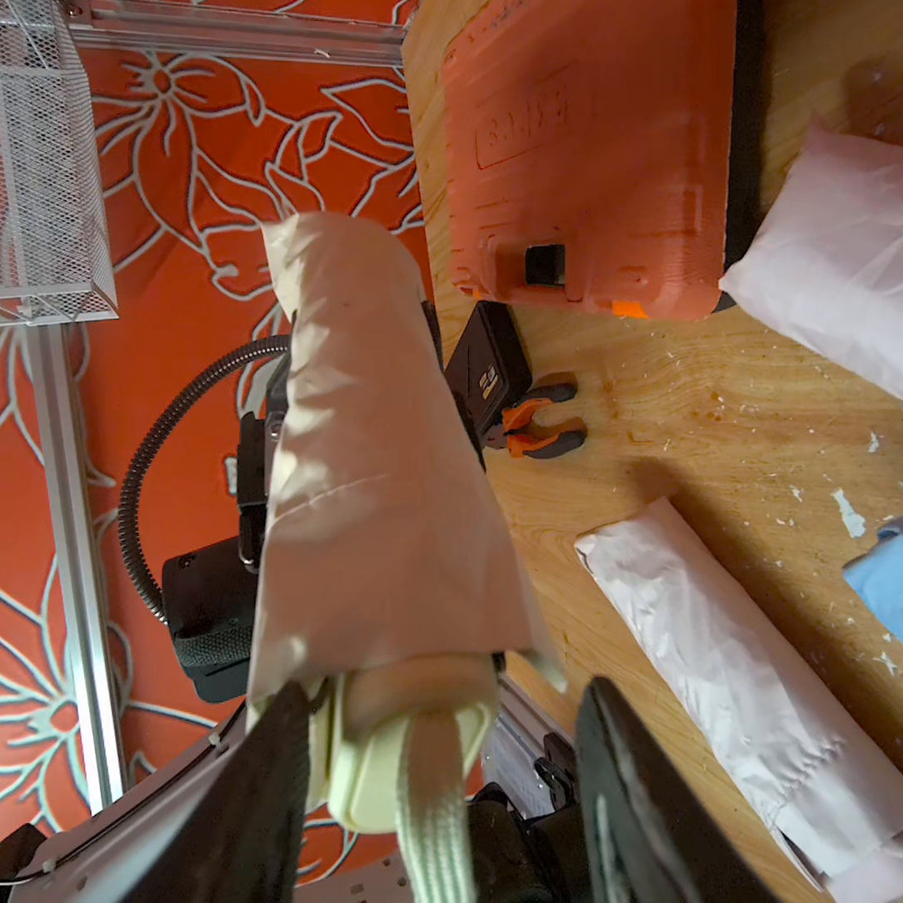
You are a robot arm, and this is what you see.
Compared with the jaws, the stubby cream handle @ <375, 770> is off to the left.
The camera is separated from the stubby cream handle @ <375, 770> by 9.4 cm.
